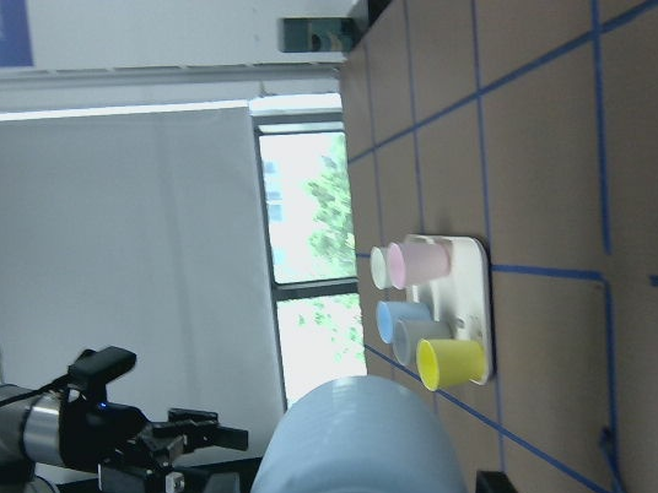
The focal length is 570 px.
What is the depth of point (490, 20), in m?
0.748
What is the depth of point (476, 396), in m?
0.931
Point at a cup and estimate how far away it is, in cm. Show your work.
Location: (449, 362)
Edge pixels: (418, 365), (485, 360)
Size in pixels = √((485 - 418)² + (365 - 360)²) = 67 px
Actual size ≈ 10.3 cm
Depth = focal length · actual size / size in pixels = 570 · 10.3 / 67 = 87.6 cm
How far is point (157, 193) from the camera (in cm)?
227.5
